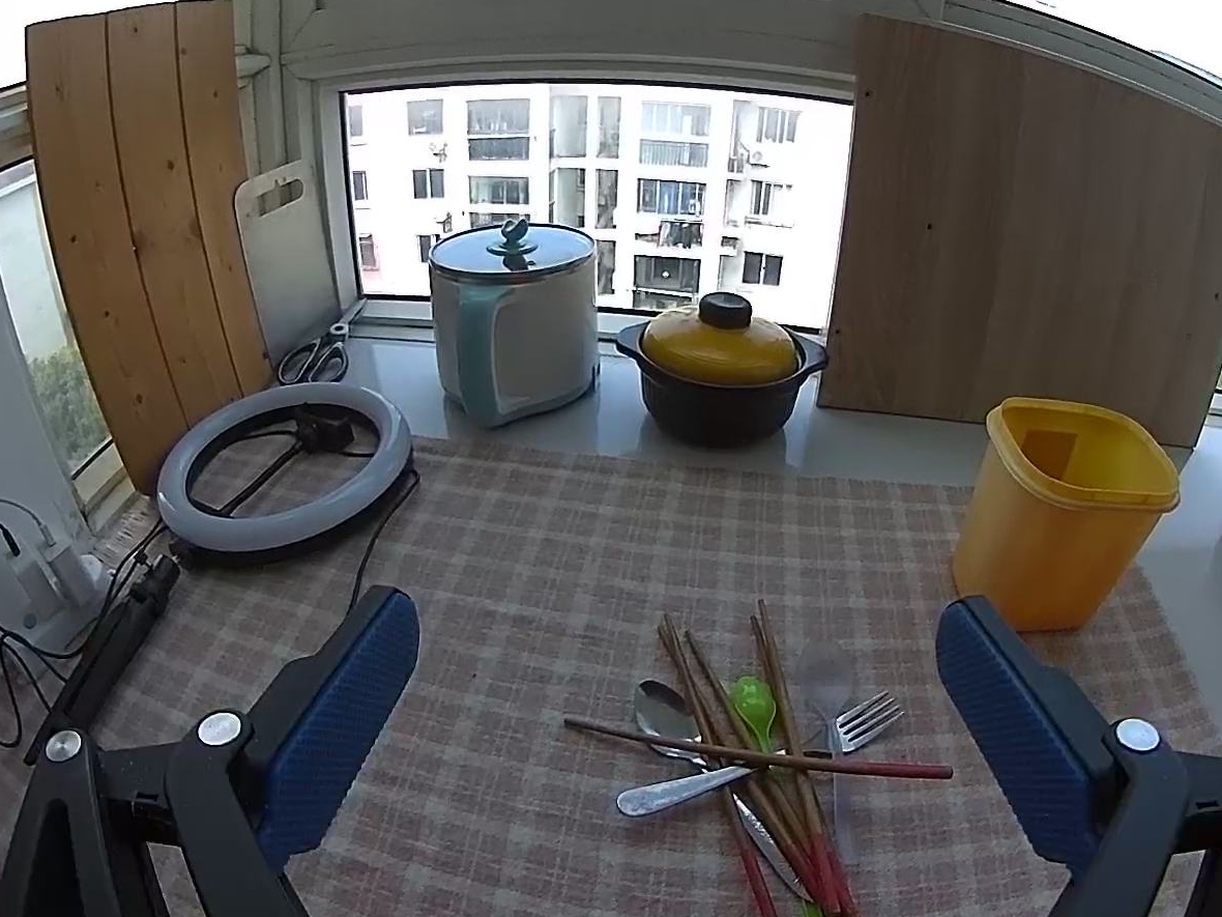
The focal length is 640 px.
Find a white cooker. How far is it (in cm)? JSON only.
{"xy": [515, 320], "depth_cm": 54.9}
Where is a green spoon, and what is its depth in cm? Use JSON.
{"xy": [752, 704], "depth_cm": 35.5}
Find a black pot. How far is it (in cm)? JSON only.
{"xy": [721, 374], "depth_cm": 55.5}
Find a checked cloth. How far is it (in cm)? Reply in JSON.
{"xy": [515, 550], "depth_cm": 46.3}
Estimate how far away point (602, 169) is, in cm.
70.3
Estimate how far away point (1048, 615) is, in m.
0.392
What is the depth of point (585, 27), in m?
0.555
